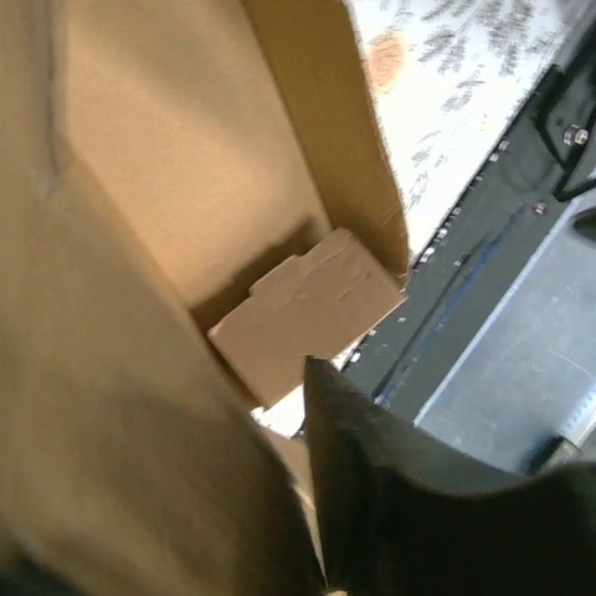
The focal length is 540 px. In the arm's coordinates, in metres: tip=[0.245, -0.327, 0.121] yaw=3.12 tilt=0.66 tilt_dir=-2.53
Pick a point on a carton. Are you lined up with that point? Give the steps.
Carton: pixel (160, 204)
Spot straight below the gripper: (123, 254)
Offset right in the picture ≈ 0.022 m
Offset up in the picture ≈ 0.014 m
Picture right, in the arm's axes = (cos(yaw), sin(yaw)) = (cos(3.12), sin(3.12)) = (-1.000, 0.022)
Picture up, in the arm's axes = (-sin(yaw), cos(yaw)) = (-0.022, -1.000)
Move = offset right · picture right + offset up · picture up = 0.022 · (-1.000, 0.022) + 0.014 · (-0.022, -1.000) = (-0.022, -0.014) m
Target = tip + move = (0.245, -0.327) + (-0.022, -0.014) = (0.223, -0.341) m
Distance to move = √((-0.022)² + (-0.014)²) = 0.026 m
Lined up (within 0.02 m)? 0.026 ≥ 0.02, so no
